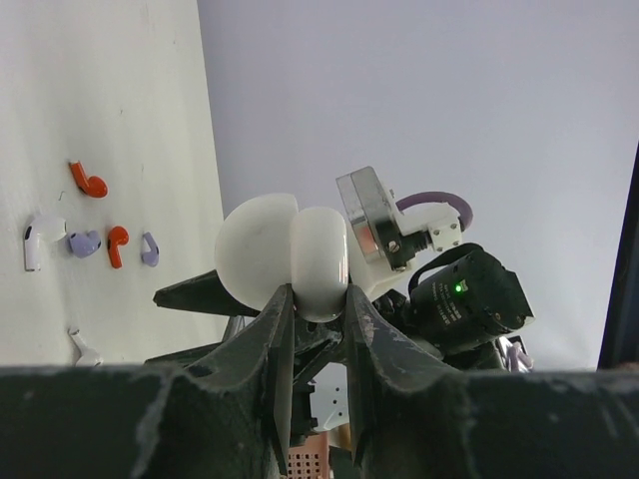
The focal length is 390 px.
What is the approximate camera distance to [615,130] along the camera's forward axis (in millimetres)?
851

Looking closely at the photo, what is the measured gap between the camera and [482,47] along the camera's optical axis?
2.544 ft

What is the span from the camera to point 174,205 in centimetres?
46.0

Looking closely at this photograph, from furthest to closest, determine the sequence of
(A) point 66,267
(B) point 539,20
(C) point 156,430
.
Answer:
(B) point 539,20, (A) point 66,267, (C) point 156,430

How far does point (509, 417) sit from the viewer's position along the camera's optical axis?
0.032 meters

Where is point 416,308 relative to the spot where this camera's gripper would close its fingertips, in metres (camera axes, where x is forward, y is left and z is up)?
(0.118, -0.065, -0.029)

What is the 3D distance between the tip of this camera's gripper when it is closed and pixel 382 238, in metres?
0.064

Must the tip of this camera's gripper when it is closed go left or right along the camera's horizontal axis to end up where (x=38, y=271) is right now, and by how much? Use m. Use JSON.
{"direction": "left", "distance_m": 0.156}

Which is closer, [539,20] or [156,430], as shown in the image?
[156,430]

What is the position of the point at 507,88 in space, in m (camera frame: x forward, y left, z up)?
(0.803, -0.378, 0.313)

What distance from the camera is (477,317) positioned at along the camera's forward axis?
23.5cm

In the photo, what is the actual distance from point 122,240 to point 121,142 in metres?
0.091

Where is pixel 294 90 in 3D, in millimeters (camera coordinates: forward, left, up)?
(769, 63, 294)

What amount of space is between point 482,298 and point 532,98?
2.470 feet

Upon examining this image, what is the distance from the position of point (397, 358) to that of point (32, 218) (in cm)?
22.2

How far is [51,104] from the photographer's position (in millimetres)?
234

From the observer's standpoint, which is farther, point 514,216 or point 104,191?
point 514,216

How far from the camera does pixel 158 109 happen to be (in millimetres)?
427

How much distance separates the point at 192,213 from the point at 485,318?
425 mm

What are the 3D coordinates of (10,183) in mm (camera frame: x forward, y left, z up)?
(196, 161, 28)

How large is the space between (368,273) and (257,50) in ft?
2.193

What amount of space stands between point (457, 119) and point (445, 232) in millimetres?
694

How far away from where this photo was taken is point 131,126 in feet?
1.154

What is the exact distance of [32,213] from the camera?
0.211 metres

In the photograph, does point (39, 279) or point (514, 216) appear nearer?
point (39, 279)

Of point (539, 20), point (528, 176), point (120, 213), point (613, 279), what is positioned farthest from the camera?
point (613, 279)

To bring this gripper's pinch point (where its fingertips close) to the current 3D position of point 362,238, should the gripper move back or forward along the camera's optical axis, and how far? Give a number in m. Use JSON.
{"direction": "forward", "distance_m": 0.053}
